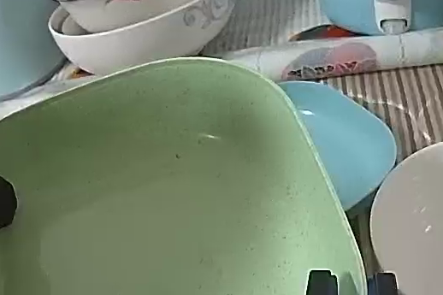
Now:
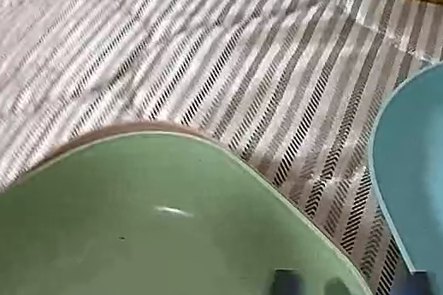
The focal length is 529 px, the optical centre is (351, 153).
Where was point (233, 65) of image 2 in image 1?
hidden
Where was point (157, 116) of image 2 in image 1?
hidden
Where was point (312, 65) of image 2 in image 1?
hidden
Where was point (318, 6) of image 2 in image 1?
hidden
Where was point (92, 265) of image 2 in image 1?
[64, 261]
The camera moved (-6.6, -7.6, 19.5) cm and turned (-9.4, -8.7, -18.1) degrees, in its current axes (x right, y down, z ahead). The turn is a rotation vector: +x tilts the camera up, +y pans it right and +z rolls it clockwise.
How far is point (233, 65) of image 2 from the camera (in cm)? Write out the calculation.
Match in image 1: hidden, so can't triangulate
Estimated depth ≈ 22.9 cm
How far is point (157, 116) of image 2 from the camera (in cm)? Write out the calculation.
Match in image 1: hidden, so can't triangulate
Estimated depth ≈ 21.2 cm
